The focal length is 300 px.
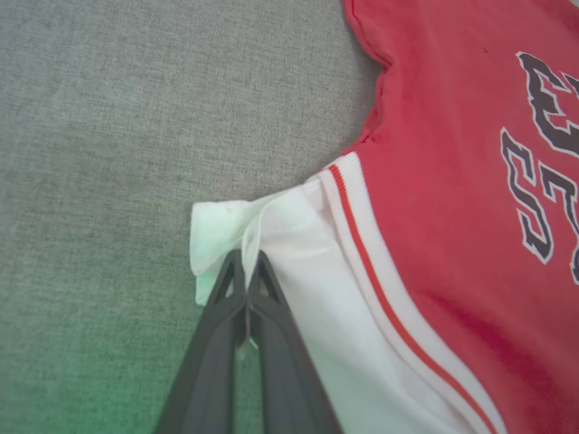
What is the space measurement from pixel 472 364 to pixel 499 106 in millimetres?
138

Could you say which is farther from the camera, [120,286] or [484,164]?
[484,164]

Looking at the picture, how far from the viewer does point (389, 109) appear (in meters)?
0.14

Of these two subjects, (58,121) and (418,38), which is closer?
(58,121)

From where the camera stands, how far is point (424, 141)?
0.467ft

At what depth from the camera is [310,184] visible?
4.57 inches

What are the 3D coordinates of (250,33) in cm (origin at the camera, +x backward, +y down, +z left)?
(-13.4, -8.7, 1.8)

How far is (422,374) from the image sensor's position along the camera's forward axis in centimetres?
11.4

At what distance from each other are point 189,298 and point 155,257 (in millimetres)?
18

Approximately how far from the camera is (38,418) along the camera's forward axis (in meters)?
0.08

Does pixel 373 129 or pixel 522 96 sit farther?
pixel 522 96

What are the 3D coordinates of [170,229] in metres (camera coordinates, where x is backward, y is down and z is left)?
(-0.100, 0.005, 0.042)

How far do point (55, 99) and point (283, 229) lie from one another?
98 mm

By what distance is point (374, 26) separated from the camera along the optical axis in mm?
153

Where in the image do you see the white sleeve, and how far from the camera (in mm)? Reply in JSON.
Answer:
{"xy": [288, 241], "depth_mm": 109}

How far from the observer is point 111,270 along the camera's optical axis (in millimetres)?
91

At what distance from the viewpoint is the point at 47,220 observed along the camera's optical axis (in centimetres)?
8.8

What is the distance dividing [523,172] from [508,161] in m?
0.01
